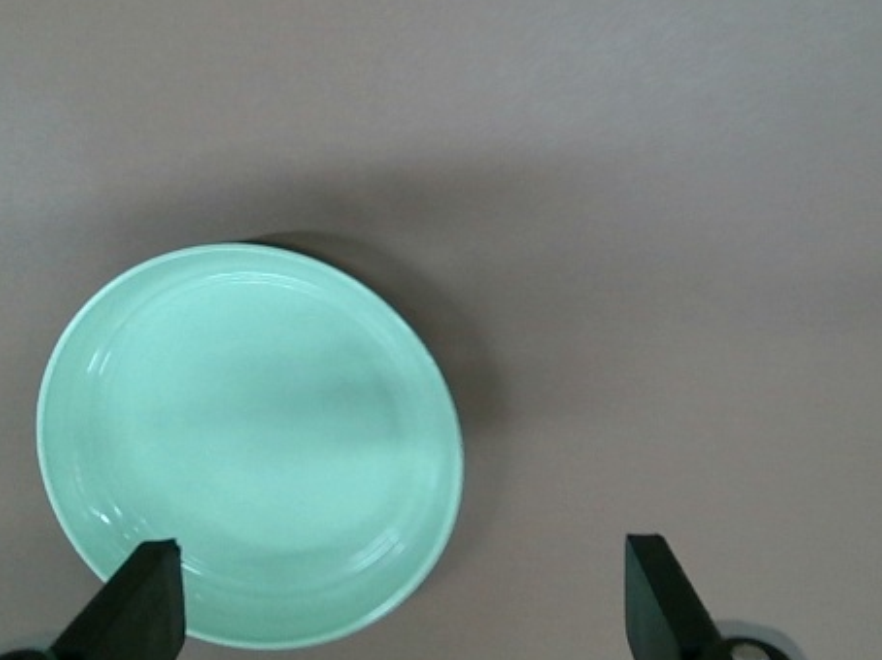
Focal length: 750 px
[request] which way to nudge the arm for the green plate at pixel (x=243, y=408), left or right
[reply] left
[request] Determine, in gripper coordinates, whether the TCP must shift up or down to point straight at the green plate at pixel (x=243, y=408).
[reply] down
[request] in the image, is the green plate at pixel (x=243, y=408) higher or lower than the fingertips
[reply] higher
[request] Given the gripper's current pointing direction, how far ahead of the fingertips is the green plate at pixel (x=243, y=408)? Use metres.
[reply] 0.196
